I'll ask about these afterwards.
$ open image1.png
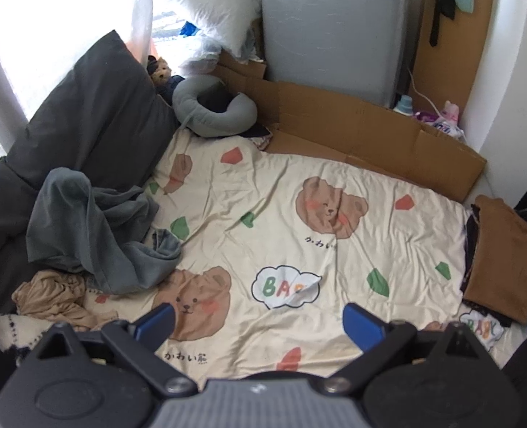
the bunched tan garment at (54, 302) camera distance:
46.3 cm
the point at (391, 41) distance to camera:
59.1 cm
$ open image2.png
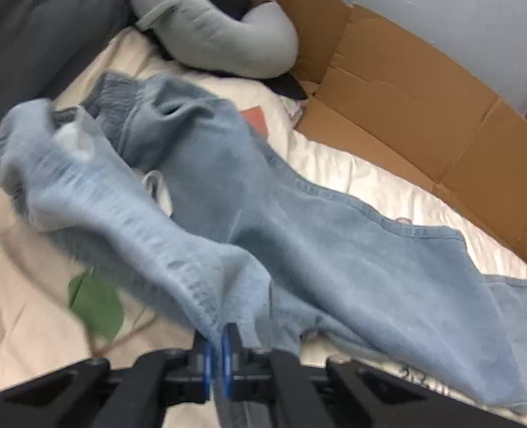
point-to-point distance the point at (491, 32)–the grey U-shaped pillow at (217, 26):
52.5 cm
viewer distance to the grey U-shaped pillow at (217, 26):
38.4 cm
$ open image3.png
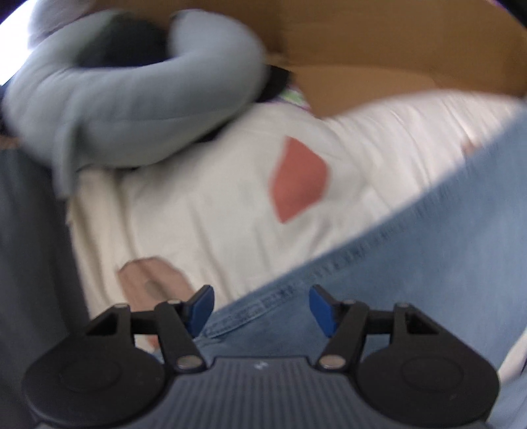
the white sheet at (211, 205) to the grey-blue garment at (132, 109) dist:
10.4 cm
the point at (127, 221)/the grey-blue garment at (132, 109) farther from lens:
the point at (127, 221)
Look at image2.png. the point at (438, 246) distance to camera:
42.0 cm
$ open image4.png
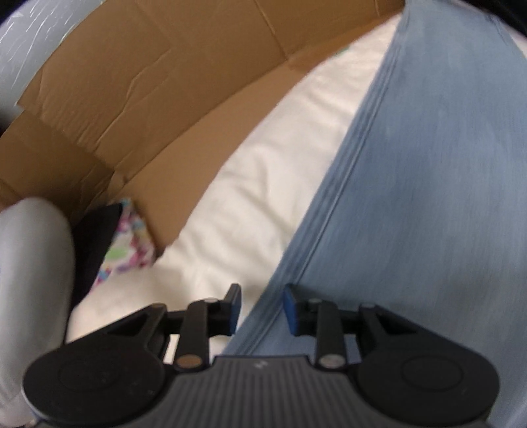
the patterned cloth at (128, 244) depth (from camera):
22.3 cm
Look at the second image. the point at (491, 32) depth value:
50.8 cm
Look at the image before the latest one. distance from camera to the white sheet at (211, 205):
20.1 cm
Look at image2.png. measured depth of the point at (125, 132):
31.3 cm
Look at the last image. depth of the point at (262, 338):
13.0 cm
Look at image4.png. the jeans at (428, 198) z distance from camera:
12.4 cm
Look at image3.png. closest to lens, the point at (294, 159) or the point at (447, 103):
the point at (294, 159)
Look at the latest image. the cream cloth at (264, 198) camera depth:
17.8 cm
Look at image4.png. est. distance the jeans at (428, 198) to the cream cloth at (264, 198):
11.6 cm
